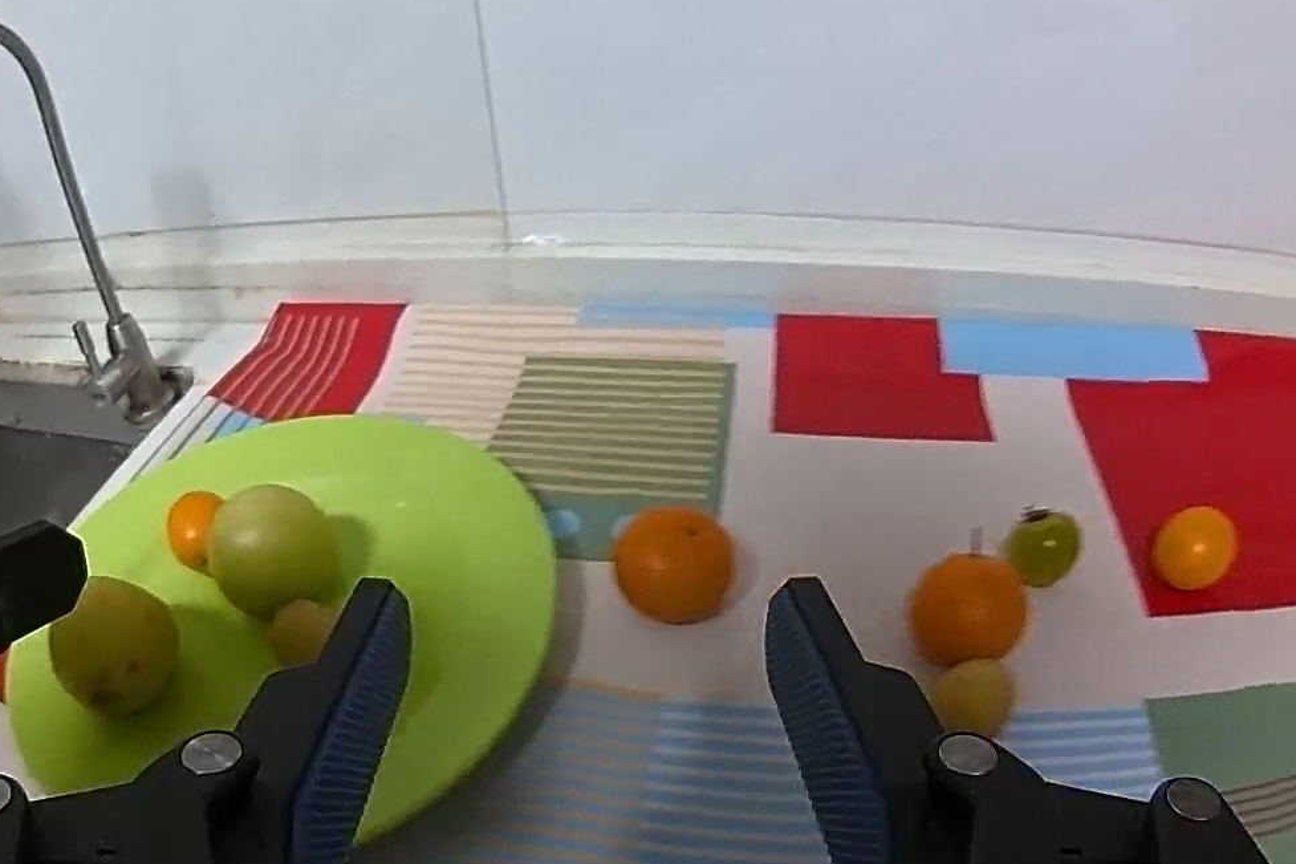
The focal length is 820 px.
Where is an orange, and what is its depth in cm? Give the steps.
Pixel: (675, 563)
Opposite edges: (612, 565), (735, 565)
Apparent span = 735 - 612 = 123 px
Real span ≈ 4.1 cm
Depth = focal length * real span / apparent span = 820 * 4.1 / 123 = 27.3 cm
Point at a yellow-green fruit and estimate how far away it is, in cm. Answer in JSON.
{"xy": [112, 641], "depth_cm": 22.5}
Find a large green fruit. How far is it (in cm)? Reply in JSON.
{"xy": [269, 548], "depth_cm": 26.8}
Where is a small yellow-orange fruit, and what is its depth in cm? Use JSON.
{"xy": [1193, 548], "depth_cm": 23.9}
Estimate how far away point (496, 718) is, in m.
0.226
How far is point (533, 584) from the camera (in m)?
0.272
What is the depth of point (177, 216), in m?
0.488
